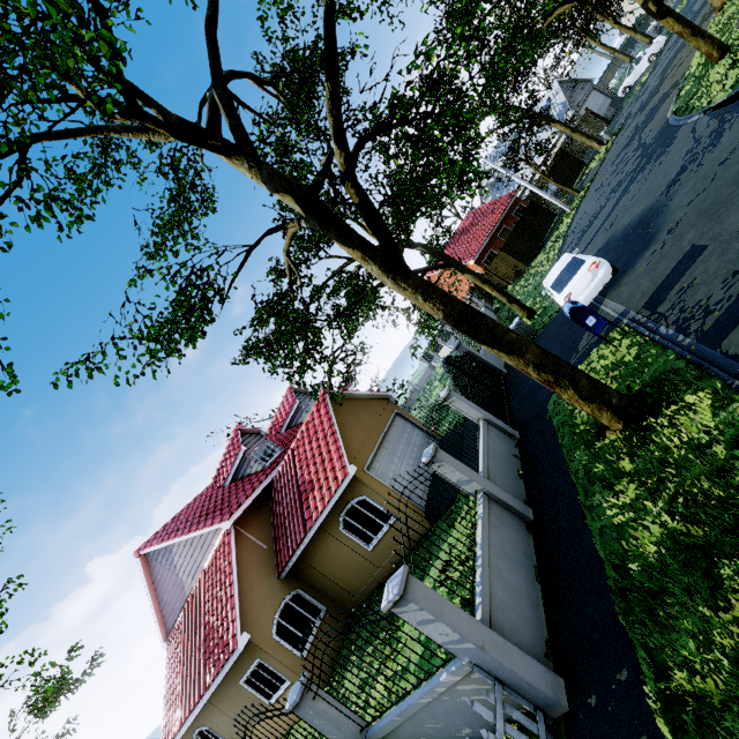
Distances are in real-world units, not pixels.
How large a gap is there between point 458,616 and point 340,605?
486 inches

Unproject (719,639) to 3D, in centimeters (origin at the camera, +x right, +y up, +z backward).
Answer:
(321, -247, -338)

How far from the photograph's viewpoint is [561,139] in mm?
39188

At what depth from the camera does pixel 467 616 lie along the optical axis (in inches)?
189

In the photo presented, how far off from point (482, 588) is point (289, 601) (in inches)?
453

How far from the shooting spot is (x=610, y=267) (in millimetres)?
10883

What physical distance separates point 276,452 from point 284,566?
270 inches

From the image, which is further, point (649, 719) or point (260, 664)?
point (260, 664)

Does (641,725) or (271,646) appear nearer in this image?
(641,725)

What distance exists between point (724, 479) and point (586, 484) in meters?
2.47

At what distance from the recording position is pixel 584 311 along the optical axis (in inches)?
336

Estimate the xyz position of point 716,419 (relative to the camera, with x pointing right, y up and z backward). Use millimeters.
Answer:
(4769, -690, -5078)

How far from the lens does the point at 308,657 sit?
42.7ft

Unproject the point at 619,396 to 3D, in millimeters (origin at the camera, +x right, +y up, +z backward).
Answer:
(4353, -472, -6434)

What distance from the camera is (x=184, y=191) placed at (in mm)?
10992

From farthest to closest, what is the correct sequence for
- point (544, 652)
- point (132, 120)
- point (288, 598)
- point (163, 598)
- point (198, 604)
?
point (163, 598) > point (198, 604) > point (288, 598) > point (132, 120) > point (544, 652)

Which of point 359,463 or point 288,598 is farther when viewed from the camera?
point 288,598

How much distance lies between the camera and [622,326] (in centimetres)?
906

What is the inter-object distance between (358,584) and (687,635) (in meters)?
12.6

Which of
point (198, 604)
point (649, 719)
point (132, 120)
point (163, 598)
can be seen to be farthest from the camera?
point (163, 598)

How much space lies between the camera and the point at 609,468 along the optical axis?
20.6 ft

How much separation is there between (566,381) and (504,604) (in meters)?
3.70

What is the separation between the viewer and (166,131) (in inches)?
256
